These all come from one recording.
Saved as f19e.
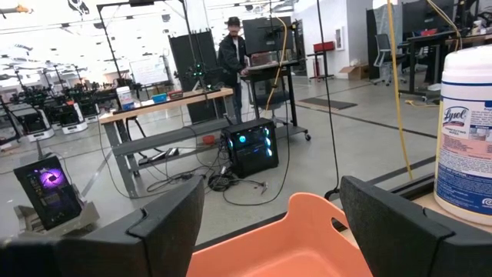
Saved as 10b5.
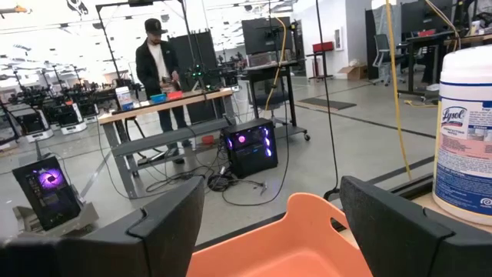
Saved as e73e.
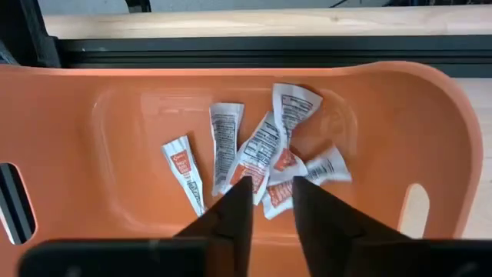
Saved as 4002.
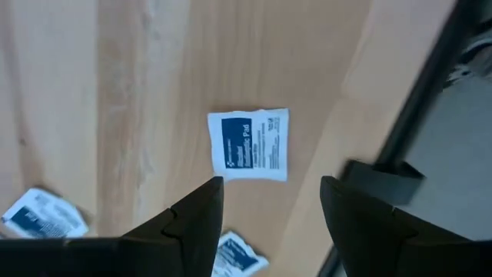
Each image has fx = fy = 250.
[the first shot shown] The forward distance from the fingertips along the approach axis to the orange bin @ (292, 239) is 6.4 inches.
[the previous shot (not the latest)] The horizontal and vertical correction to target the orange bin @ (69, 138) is 4.8 inches to the left and 0.2 inches up.
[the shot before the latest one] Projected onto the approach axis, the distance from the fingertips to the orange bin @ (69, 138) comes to 1.9 inches.
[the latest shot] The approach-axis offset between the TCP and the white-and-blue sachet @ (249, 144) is 2.0 inches.
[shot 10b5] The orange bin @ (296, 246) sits 9.5 inches from the gripper's fingertips.
